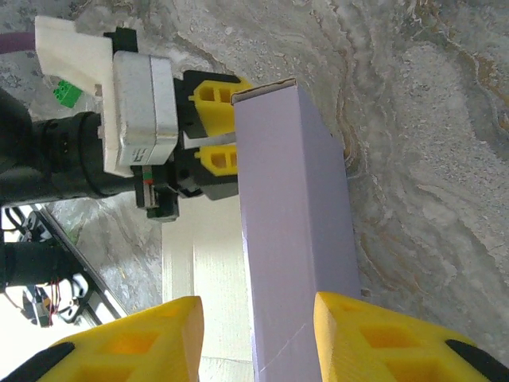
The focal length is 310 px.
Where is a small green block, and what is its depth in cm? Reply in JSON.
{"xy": [67, 95], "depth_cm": 49.4}
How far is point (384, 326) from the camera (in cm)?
7.1
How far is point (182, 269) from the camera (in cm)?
35.7
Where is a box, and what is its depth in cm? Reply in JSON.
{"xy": [297, 232], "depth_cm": 15.0}
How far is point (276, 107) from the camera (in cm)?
16.5
